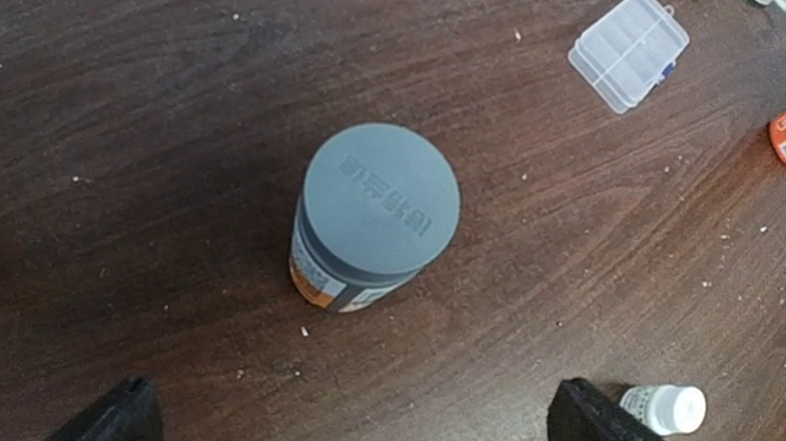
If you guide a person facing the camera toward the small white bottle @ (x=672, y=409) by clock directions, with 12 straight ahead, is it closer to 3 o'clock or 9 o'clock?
9 o'clock
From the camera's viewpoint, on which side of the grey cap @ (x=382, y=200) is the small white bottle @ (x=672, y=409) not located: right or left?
Left
